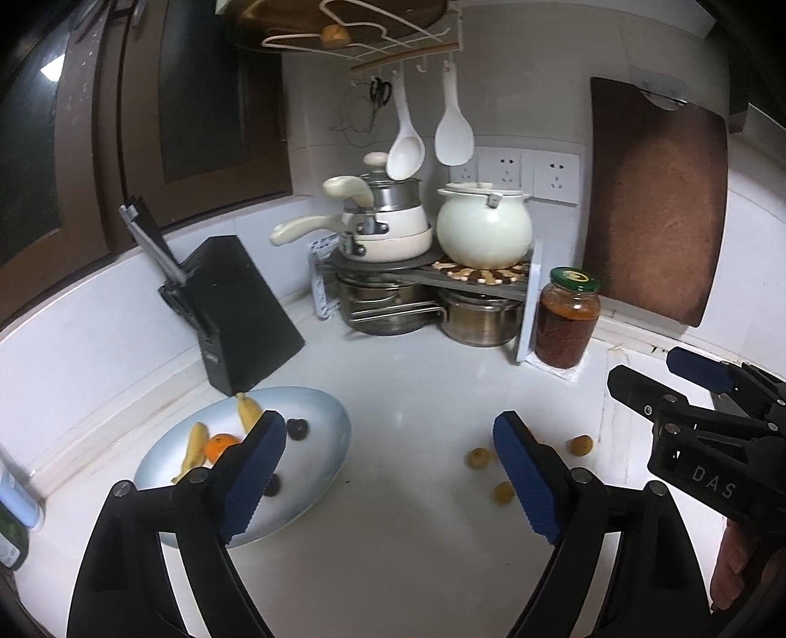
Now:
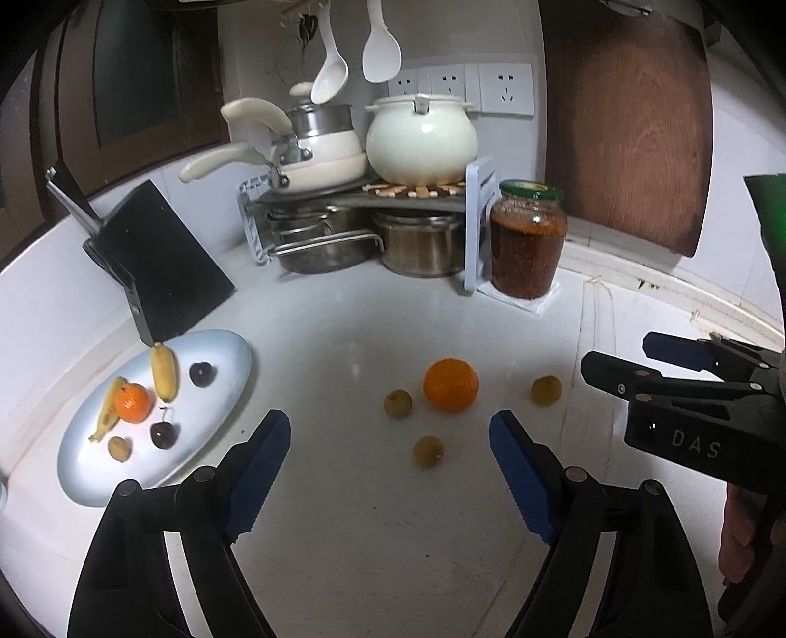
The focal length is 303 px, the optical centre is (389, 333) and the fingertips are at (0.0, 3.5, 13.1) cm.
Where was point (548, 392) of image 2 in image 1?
[583, 447]
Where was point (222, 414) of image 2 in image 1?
[324, 471]
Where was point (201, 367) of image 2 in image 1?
[299, 424]
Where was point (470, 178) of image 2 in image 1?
[533, 276]
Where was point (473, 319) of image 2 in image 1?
[523, 387]
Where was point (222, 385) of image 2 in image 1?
[320, 442]
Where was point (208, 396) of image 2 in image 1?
[307, 451]
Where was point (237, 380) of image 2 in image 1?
[335, 439]
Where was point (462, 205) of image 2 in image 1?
[521, 295]
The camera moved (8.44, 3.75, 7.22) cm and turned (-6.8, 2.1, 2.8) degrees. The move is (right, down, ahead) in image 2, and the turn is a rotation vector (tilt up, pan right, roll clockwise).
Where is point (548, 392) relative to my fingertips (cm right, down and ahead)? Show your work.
Match in image 1: (583, 447)
Lens distortion: too large to triangulate
Estimated depth ≈ 23.3 cm
Right of the camera ≈ 13.8 cm
Down from the camera ≈ 5.2 cm
From the fingertips = (right, down, depth) − fingertips = (13.8, 5.2, 23.3) − (0.0, 3.5, 13.1) = (13.8, 1.7, 10.2) cm
Between the fingers? no
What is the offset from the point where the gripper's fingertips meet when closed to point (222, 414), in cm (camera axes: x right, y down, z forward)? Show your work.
Match in image 1: (324, 471)
Lens distortion: too large to triangulate
Estimated depth ≈ 24.1 cm
Right of the camera ≈ -15.4 cm
Down from the camera ≈ 7.5 cm
From the fingertips = (right, down, depth) − fingertips = (-15.4, 7.5, 24.1) − (0.0, 3.5, 13.1) = (-15.4, 4.0, 11.0) cm
Between the fingers? no
